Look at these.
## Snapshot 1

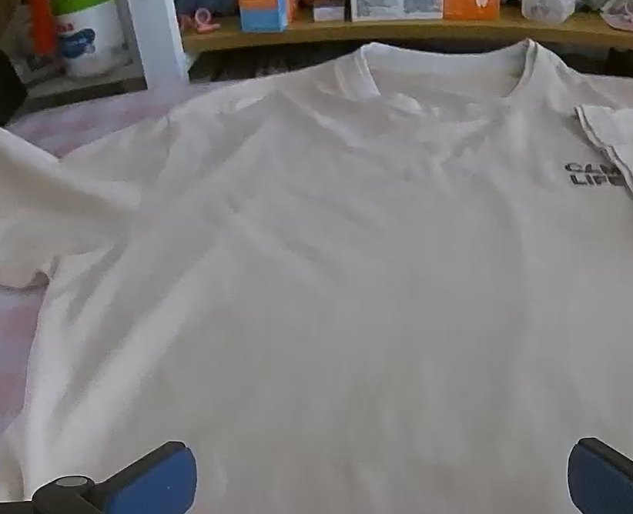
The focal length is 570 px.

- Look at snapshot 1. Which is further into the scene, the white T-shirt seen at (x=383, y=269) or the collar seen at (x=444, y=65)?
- the collar
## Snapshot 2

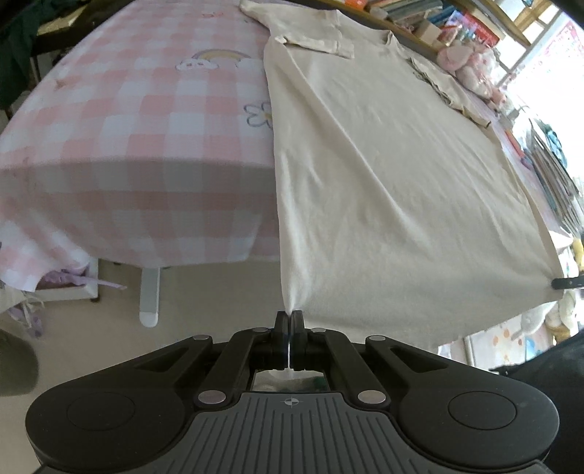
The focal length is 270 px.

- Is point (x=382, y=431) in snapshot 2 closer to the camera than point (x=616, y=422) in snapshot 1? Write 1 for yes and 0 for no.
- 1
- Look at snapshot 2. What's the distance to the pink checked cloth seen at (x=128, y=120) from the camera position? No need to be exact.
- 150 mm
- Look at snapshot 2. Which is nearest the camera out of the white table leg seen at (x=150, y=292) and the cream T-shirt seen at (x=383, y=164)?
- the cream T-shirt
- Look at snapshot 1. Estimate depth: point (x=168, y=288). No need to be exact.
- 304 mm
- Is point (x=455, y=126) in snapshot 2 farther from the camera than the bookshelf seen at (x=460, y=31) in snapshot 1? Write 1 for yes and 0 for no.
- 0
